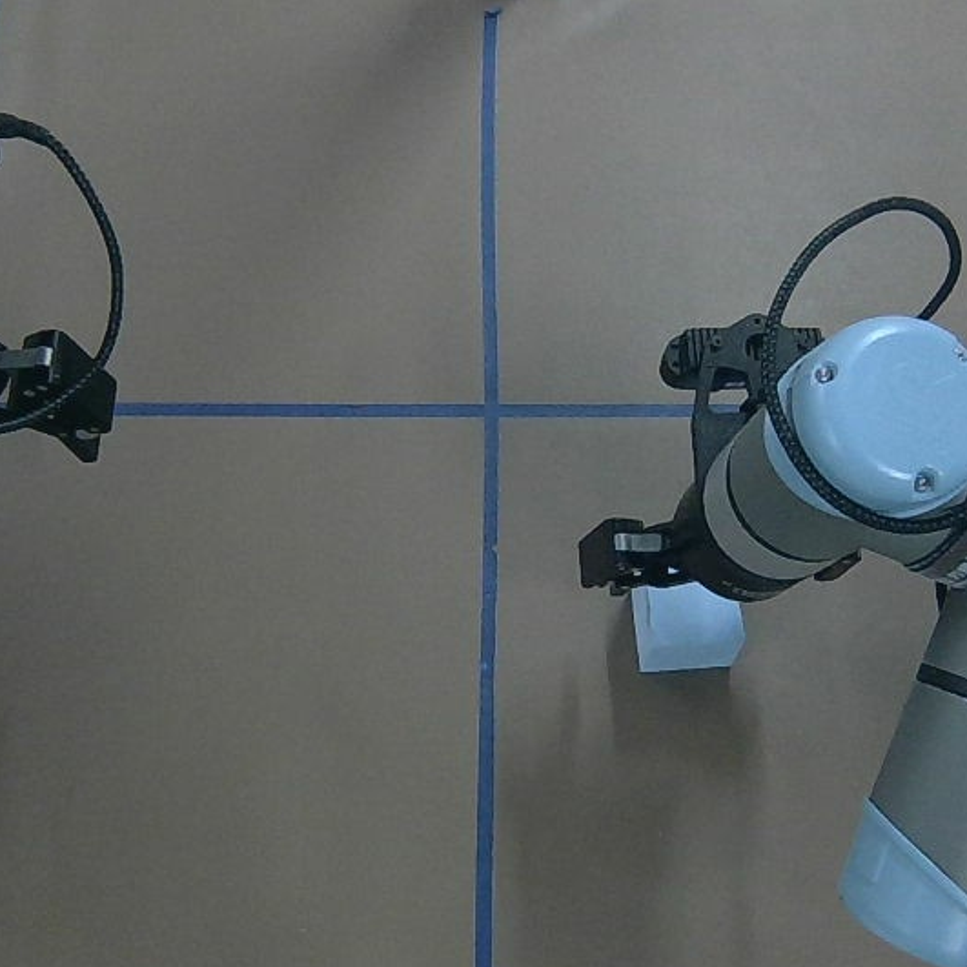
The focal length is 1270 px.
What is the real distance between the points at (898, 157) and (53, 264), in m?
0.64
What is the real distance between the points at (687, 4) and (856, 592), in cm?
51.2
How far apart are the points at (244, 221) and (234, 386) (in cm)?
14.0
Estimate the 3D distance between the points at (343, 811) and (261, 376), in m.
0.32
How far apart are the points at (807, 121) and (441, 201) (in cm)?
29.2
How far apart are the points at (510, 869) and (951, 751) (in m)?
0.35
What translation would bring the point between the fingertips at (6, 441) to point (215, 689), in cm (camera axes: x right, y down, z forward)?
7.5, 14.6, 15.1
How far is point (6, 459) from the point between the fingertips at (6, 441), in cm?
22.5
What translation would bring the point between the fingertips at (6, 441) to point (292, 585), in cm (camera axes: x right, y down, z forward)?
12.0, 7.9, 17.8
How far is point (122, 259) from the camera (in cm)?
94.6
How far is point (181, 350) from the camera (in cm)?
91.1
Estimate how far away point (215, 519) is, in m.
0.87
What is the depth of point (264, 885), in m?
0.78
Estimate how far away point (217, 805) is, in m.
0.80
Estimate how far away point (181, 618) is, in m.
0.84
